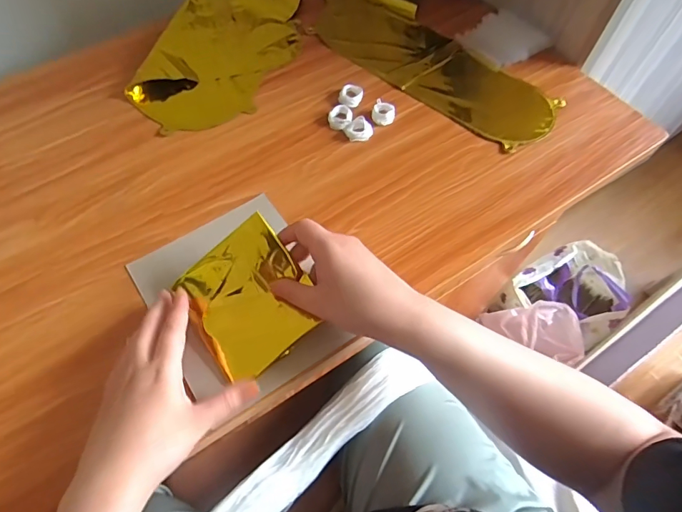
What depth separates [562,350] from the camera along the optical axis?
86.3 cm

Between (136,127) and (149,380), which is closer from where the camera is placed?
(149,380)

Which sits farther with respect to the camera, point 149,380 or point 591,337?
point 591,337

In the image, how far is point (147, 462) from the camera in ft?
1.013

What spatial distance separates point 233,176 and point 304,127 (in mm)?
110

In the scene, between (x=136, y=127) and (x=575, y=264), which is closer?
(x=136, y=127)

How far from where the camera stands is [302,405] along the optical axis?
0.707 meters

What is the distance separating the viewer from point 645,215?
1.263 meters

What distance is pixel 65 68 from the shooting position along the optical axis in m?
0.597

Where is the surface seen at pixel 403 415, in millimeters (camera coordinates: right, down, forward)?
(78, 201, 558)

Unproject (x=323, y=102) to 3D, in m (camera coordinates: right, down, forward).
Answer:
(-0.023, -0.193, 0.559)

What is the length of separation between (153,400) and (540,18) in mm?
663

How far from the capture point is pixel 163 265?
0.436 meters

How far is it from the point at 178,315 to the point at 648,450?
0.374 metres

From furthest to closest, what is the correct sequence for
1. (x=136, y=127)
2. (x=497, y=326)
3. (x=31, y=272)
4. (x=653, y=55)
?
1. (x=497, y=326)
2. (x=653, y=55)
3. (x=136, y=127)
4. (x=31, y=272)

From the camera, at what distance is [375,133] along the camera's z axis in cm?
53.7

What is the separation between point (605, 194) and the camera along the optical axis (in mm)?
1323

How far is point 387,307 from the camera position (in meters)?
0.345

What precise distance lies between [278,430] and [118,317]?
37.2 centimetres

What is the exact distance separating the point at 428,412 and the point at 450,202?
27.0 cm

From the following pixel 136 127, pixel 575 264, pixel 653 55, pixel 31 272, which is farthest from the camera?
pixel 575 264

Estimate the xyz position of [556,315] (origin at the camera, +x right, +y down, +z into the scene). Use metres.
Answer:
(0.439, 0.123, 0.927)

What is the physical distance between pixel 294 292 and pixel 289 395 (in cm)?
20.6
